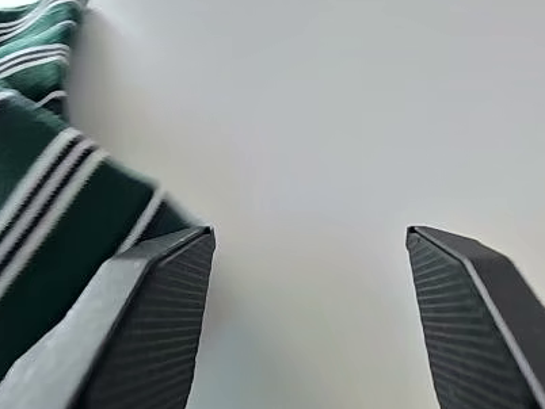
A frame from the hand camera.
Between the surface at column 193, row 291 and the surface at column 312, row 240, the nearer to the camera turns out to be the surface at column 193, row 291.
From the viewpoint of this photo, the surface at column 54, row 191 is 12.5 cm away.
Looking through the camera, the surface at column 14, row 201 is about 12.5 cm away.
The surface at column 495, row 262 is at a depth of 6.6 cm.
Looking through the camera, the surface at column 75, row 346 is about 6.0 cm away.
